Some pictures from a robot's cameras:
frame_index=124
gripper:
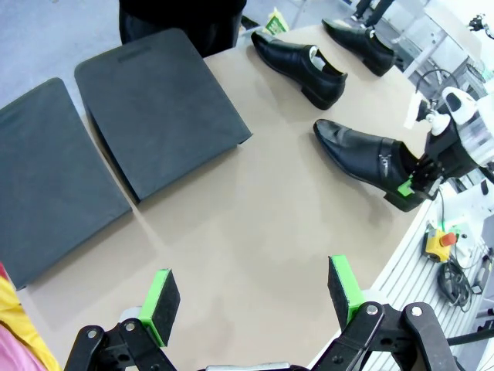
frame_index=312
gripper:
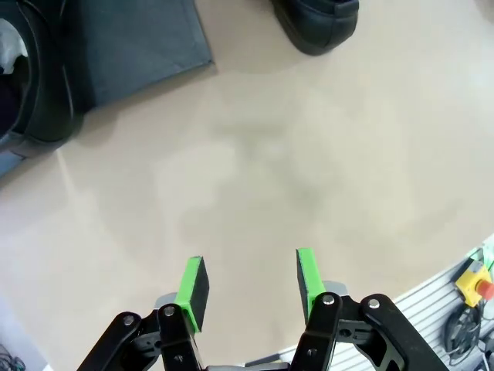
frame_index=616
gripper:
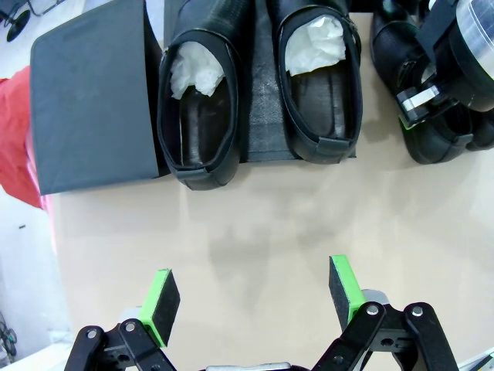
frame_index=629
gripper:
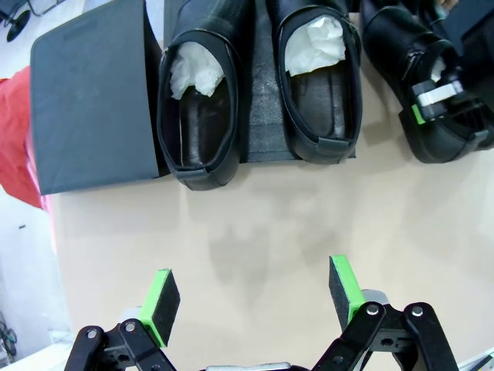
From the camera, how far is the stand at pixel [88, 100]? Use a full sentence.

The camera sees the stand at pixel [88, 100] at a depth of 12.3 inches.

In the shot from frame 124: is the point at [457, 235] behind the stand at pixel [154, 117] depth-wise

Yes

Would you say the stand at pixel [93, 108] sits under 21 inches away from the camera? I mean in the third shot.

Yes

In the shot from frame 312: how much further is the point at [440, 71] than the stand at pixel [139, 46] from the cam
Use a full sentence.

The depth of the point at [440, 71] exceeds that of the stand at pixel [139, 46] by 3.0 inches.

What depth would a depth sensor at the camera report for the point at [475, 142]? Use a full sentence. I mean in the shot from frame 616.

The depth at the point at [475, 142] is 11.8 inches.

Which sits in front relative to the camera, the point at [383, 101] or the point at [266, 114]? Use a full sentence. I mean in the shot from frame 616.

Between the point at [383, 101] and the point at [266, 114], the lens is nearest to the point at [266, 114].

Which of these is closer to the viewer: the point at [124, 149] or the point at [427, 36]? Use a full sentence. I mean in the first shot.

Of the point at [124, 149] and the point at [427, 36], nearest the camera position is the point at [124, 149].

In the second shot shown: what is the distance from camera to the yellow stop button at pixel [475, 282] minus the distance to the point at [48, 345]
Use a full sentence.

Along the optical axis, the yellow stop button at pixel [475, 282] is offset behind the point at [48, 345] by 3.6 inches.

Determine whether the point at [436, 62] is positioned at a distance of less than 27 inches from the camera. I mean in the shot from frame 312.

Yes

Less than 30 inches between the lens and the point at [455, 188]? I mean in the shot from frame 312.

Yes

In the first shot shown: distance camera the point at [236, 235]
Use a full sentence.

The point at [236, 235] is at a depth of 17.8 inches.

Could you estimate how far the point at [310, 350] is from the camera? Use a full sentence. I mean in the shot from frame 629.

The point at [310, 350] has a depth from the camera of 13.3 inches.

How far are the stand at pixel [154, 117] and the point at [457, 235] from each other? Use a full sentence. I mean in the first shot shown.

The direct distance between the stand at pixel [154, 117] and the point at [457, 235] works out to 35.8 inches.

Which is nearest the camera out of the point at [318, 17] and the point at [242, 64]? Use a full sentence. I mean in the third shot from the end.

Of the point at [318, 17] and the point at [242, 64], the shallower in depth is the point at [318, 17].

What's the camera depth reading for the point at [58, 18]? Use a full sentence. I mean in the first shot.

The estimated depth of the point at [58, 18] from the camera is 65.7 inches.

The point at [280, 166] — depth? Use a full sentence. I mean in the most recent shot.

The estimated depth of the point at [280, 166] from the camera is 14.4 inches.

